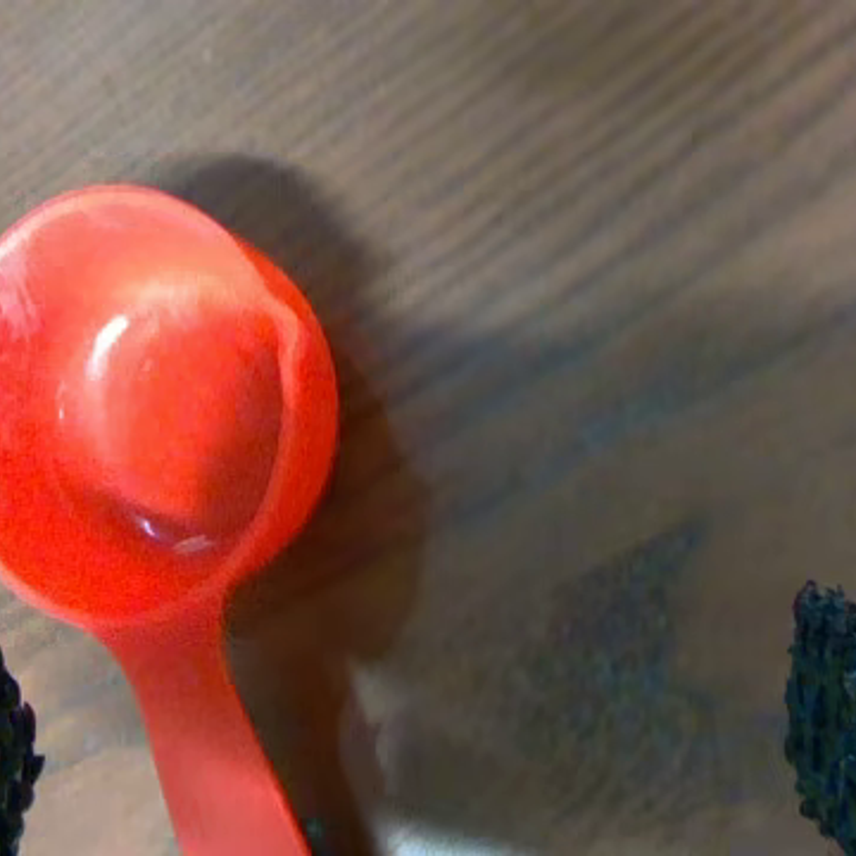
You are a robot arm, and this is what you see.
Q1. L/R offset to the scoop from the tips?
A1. 45 mm left

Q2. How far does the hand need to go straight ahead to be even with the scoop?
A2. 60 mm

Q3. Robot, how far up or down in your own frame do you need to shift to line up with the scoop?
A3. 16 mm up

